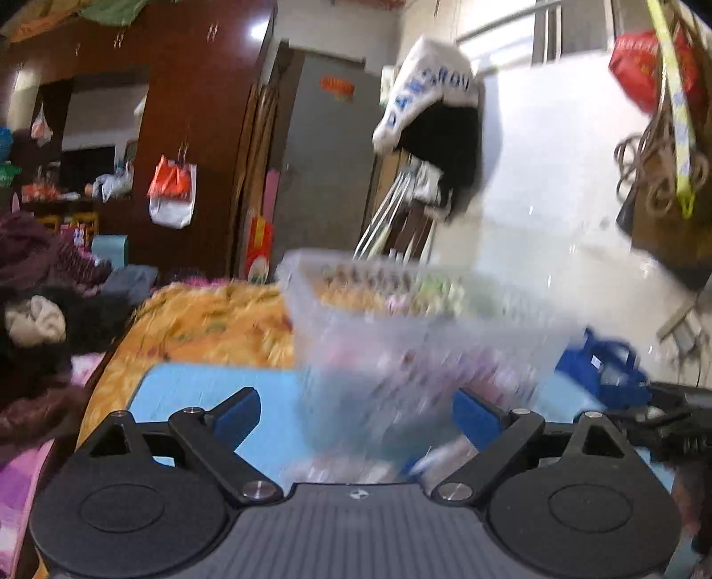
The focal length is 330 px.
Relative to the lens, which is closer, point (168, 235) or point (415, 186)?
point (415, 186)

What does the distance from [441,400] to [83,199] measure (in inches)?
107.40

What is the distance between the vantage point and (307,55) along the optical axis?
206.3 centimetres

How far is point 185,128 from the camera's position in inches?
69.83

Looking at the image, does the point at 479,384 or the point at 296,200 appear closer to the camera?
the point at 479,384

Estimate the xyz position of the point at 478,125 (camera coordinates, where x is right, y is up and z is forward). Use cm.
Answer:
(54.1, 84.7, 121.8)

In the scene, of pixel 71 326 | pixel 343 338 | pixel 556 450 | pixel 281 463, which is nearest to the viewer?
pixel 556 450

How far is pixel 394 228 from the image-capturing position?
6.074 ft

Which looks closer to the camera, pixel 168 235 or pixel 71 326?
pixel 71 326

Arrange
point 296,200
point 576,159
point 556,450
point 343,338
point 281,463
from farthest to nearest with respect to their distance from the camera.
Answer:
1. point 296,200
2. point 576,159
3. point 281,463
4. point 343,338
5. point 556,450

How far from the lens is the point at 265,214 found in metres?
2.504

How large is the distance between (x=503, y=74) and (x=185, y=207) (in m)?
2.027

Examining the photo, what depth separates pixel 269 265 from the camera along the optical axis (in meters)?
2.567

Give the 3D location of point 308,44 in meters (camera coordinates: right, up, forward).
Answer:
(-0.412, 2.337, 2.110)

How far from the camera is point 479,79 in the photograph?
1198mm

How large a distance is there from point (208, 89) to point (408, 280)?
2.267 m

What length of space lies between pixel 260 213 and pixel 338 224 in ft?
2.113

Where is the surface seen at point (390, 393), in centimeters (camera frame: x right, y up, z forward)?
(2.5, -5.4, 23.0)

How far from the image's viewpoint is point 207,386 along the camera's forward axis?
0.301 metres

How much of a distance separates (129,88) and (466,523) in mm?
3205

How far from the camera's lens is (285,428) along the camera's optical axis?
0.273m

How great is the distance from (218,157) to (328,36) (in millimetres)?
1533

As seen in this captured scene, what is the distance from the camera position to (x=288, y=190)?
96.10 inches
